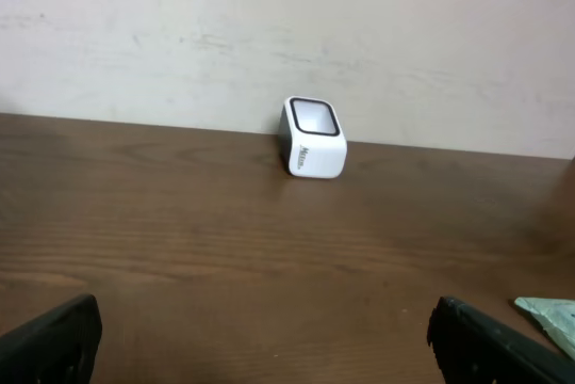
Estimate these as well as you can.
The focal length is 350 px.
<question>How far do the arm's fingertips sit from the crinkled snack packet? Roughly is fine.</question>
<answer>40 centimeters.</answer>
